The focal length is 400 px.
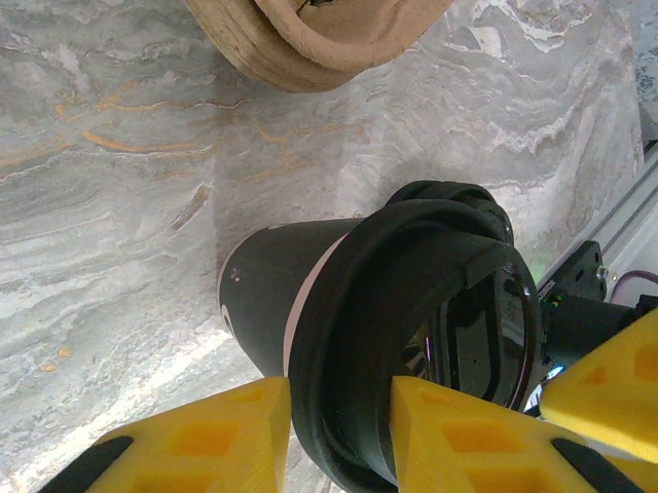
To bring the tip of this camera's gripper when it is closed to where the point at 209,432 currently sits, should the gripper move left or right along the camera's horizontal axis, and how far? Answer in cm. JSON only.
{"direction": "left", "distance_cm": 2.3}

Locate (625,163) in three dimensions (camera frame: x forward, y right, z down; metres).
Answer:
(0.427, 0.313, -0.089)

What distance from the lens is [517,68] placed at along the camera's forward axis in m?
0.304

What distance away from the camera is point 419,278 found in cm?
9.0

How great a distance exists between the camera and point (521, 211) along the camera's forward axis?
1.074 ft

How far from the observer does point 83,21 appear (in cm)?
15.2

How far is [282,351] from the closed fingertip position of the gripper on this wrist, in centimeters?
2.8

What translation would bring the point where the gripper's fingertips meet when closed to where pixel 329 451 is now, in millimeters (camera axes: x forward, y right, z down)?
(4, -2, 14)

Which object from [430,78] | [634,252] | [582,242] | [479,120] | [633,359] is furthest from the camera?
[634,252]

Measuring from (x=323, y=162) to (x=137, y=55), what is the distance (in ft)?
0.322

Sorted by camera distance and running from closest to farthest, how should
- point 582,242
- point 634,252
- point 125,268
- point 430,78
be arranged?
point 125,268, point 430,78, point 582,242, point 634,252

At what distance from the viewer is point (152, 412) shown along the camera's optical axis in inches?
7.15

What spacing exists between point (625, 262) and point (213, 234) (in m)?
0.466

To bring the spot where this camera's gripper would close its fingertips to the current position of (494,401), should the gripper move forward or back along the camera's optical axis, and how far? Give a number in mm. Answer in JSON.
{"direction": "forward", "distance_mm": 19}

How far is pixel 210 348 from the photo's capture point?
0.194 meters

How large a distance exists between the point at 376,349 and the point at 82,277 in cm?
13.3

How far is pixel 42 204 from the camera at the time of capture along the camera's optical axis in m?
0.151

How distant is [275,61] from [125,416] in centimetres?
15.9

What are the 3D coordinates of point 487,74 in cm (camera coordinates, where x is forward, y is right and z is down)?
(28.6, 11.0, -12.3)

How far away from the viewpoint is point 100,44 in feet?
0.510

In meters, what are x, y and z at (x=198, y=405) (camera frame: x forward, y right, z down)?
(0.075, -0.025, 0.029)

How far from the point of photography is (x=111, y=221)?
16.4 cm

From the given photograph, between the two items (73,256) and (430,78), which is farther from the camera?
(430,78)

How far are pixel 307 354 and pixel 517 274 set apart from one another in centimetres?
6.2

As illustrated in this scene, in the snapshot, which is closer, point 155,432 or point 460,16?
point 155,432

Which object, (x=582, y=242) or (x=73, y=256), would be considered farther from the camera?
(x=582, y=242)
